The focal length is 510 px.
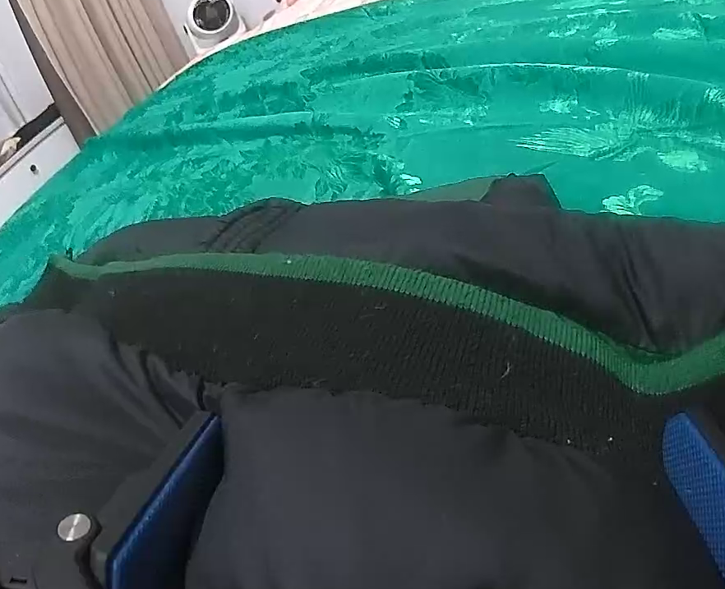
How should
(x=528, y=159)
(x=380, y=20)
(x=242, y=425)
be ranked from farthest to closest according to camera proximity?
(x=380, y=20)
(x=528, y=159)
(x=242, y=425)

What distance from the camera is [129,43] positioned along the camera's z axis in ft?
6.285

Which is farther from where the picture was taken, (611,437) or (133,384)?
(133,384)

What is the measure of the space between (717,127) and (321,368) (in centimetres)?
22.7

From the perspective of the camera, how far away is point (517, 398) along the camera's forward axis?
105mm

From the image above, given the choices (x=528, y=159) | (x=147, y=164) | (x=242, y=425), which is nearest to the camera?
(x=242, y=425)

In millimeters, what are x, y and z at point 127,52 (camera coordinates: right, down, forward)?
(-1100, -1049, 1921)

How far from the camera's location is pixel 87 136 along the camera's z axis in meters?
1.909

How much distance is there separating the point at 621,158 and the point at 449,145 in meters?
0.108

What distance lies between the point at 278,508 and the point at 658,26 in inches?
17.37

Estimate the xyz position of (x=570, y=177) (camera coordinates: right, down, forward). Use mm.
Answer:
(98, -56, 223)

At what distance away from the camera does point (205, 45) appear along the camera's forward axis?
1882 mm

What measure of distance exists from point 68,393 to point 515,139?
0.251 meters

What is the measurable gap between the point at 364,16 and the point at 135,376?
2.568 ft

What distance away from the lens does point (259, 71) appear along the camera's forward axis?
0.674 m

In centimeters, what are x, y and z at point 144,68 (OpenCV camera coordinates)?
(-103.8, -99.8, 200.7)

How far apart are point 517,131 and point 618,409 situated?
8.50 inches

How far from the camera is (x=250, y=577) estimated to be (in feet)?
0.290

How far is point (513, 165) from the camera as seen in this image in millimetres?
248

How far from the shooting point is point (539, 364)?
0.102 meters

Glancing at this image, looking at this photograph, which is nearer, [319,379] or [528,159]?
[319,379]

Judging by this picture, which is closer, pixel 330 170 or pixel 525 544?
pixel 525 544

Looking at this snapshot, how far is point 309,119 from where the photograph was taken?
41.4cm
